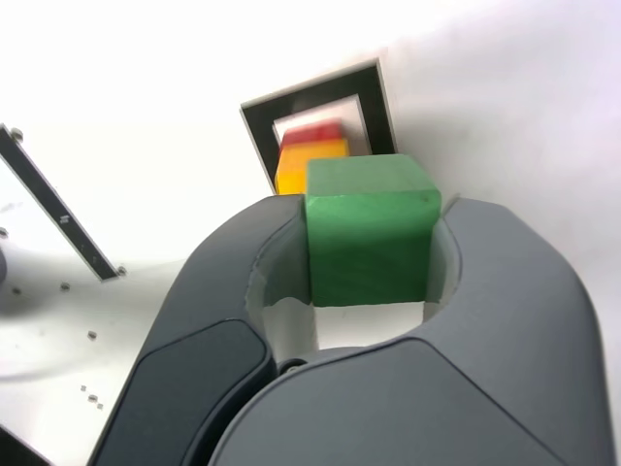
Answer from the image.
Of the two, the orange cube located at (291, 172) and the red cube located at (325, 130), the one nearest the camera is the orange cube.
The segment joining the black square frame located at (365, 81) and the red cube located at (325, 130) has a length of 4.1cm.
